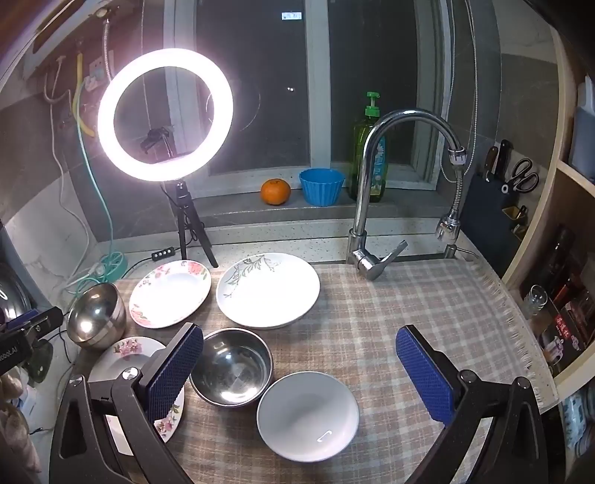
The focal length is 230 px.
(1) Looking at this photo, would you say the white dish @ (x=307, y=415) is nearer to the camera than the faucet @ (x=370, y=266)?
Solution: Yep.
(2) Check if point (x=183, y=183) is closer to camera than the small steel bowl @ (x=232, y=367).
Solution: Nope.
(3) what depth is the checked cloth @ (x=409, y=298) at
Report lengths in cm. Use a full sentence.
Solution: The camera's distance to the checked cloth @ (x=409, y=298) comes out to 39.3cm.
